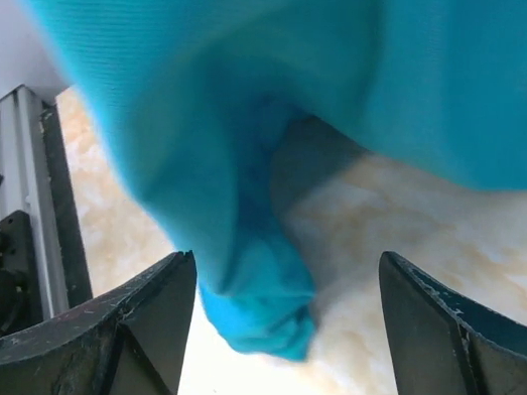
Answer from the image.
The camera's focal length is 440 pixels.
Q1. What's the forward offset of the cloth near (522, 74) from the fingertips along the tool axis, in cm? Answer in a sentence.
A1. To be level with the cloth near (522, 74), the gripper must still advance 7.4 centimetres.

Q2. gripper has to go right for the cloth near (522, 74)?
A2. Yes.

